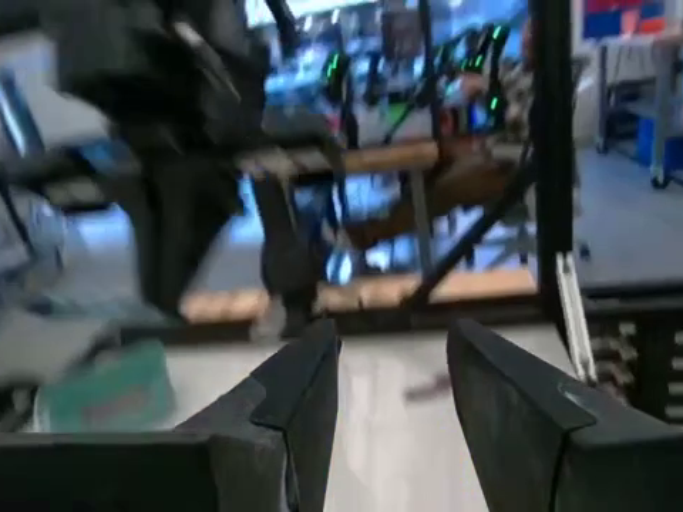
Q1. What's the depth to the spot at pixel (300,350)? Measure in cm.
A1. 8.6

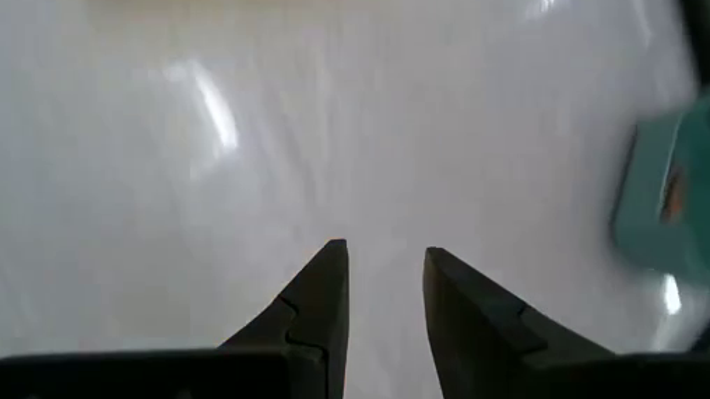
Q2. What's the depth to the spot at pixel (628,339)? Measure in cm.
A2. 36.8

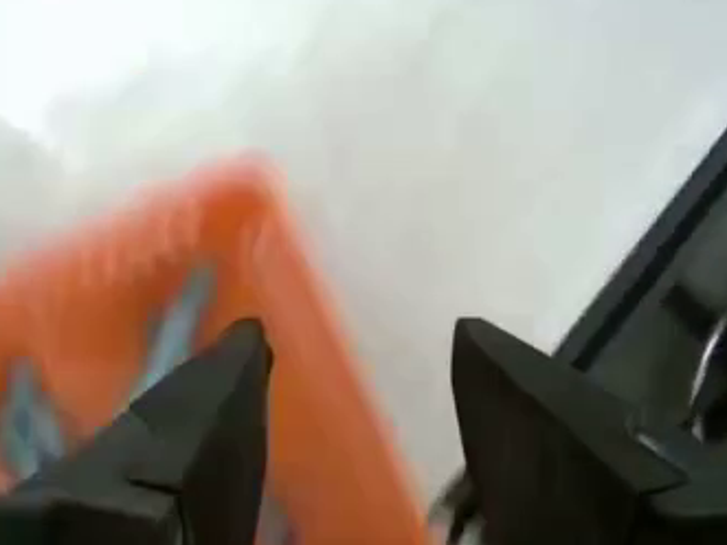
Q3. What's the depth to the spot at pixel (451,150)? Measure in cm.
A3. 23.3

